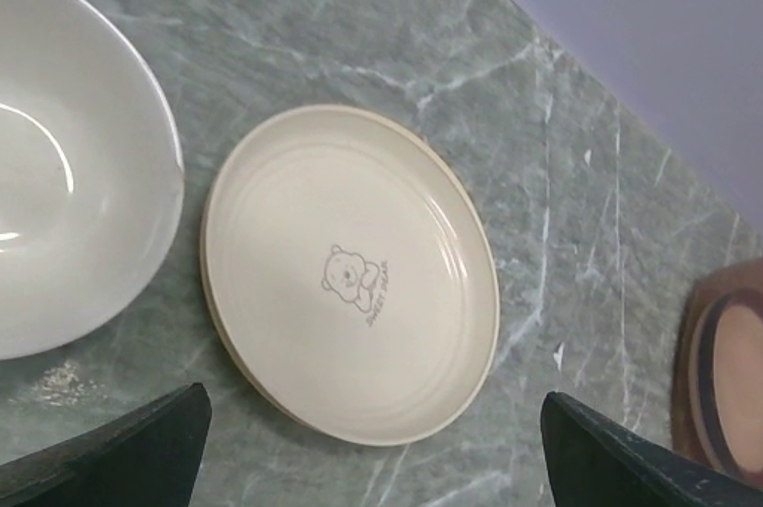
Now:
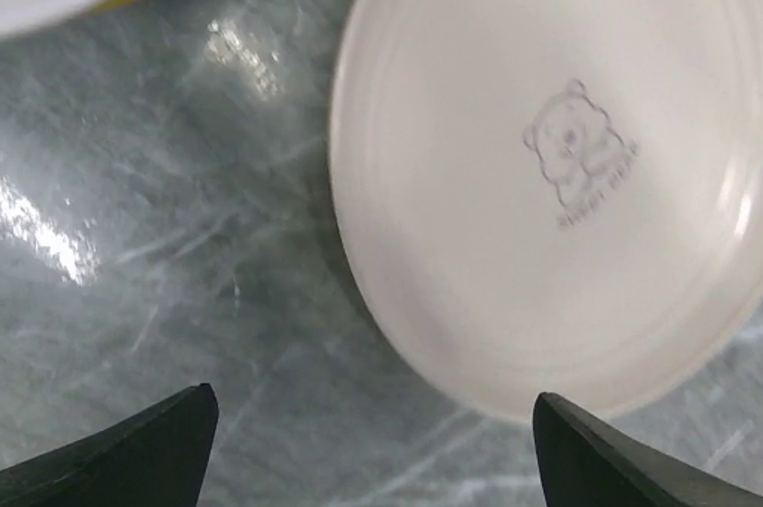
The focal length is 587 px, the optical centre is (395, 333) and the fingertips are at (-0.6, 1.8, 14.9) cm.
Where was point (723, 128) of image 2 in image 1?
[425, 235]
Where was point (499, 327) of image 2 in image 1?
[369, 397]
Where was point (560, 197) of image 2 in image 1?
[360, 308]
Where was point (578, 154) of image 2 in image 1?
[357, 281]
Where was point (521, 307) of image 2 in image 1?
[375, 380]
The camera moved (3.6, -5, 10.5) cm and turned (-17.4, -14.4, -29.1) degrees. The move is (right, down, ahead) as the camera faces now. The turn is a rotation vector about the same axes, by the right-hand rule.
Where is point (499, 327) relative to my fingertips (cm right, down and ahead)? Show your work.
Match in image 1: (369, 397)
Lens distortion: small
Without the rotation = (369, 397) rotated by (17.4, 14.4, 29.1) degrees = (531, 240)
Parallax in y = 240 - 327 = -87 px
Pixels from centre = 240 - 333 = -93 px
Depth = (focal length · move down - pixels from centre · move ahead) / parallax = (587 · (-5) - (-93) · 10.5) / (-87) = (-2935 - (-976.5)) / (-87) = -1958.5 / (-87) = 22.5 cm
Right of the camera = (x - centre x) · depth / focal length = (499 - 395) · 22.5 / 587 = 4.0 cm
Down from the camera = (y - centre y) · depth / focal length = (327 - 333) · 22.5 / 587 = -0.2 cm
From the fingertips = (right, down, depth) - fingertips = (4.0, -0.2, 22.5) - (-0.6, 1.8, 14.9) = (4.6, -2.0, 7.6) cm
Would the fingertips close on that exact spot? no
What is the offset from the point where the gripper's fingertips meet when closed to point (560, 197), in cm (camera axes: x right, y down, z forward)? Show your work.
Match in image 1: (360, 308)
Lens distortion: small
Without the rotation = (360, 308) rotated by (17.4, 14.4, 29.1) degrees = (572, 150)
Parallax in y = 150 - 197 = -47 px
Pixels from centre = 150 - 333 = -183 px
Depth = (focal length · move down - pixels from centre · move ahead) / parallax = (587 · (-5) - (-183) · 10.5) / (-47) = (-2935 - (-1921.5)) / (-47) = -1013.5 / (-47) = 21.6 cm
Right of the camera = (x - centre x) · depth / focal length = (560 - 395) · 21.6 / 587 = 6.1 cm
Down from the camera = (y - centre y) · depth / focal length = (197 - 333) · 21.6 / 587 = -5.0 cm
From the fingertips = (right, down, depth) - fingertips = (6.1, -5.0, 21.6) - (-0.6, 1.8, 14.9) = (6.7, -6.8, 6.7) cm
Would the fingertips close on that exact spot? no
